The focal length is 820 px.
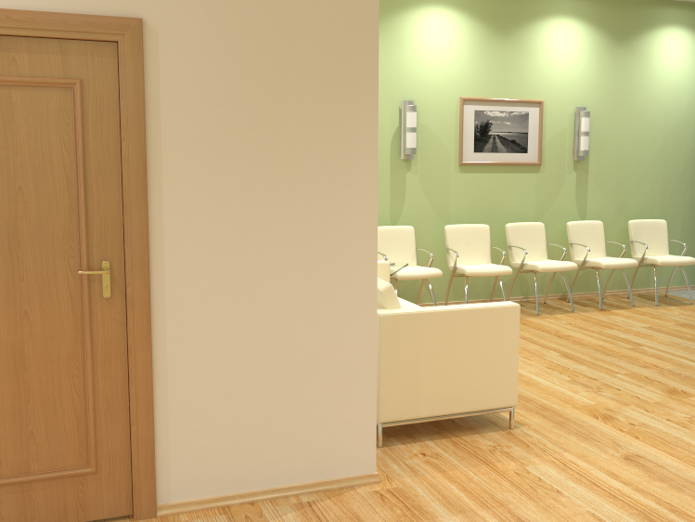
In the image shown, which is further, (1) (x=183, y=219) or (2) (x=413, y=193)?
(2) (x=413, y=193)

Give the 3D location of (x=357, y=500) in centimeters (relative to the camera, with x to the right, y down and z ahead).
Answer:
(5, 110, 380)

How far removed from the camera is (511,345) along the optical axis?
4.67 m

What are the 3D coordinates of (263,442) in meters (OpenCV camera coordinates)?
(-0.38, 0.83, 3.79)

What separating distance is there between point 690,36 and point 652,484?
6.94m

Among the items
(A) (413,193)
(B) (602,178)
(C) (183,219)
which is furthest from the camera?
(B) (602,178)

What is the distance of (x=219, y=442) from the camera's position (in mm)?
3725

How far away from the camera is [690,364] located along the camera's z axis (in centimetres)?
620

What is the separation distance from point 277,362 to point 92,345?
0.80 meters

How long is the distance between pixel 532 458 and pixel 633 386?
166 cm

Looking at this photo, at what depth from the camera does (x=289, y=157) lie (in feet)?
12.0

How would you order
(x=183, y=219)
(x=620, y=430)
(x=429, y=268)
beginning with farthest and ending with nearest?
(x=429, y=268) > (x=620, y=430) > (x=183, y=219)

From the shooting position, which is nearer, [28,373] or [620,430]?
[28,373]

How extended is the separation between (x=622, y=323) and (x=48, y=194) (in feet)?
19.2

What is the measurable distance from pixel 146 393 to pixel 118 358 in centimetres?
19

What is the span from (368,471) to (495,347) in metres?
1.11

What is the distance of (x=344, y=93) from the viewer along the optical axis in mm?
3721

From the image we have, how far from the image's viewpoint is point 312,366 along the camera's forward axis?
3.83 m

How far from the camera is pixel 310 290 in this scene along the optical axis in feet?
12.4

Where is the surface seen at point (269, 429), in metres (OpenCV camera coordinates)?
(-0.36, 0.77, 3.80)

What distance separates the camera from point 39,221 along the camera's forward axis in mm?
3375

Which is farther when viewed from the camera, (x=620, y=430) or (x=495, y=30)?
(x=495, y=30)

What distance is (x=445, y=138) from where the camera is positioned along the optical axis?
27.6 ft
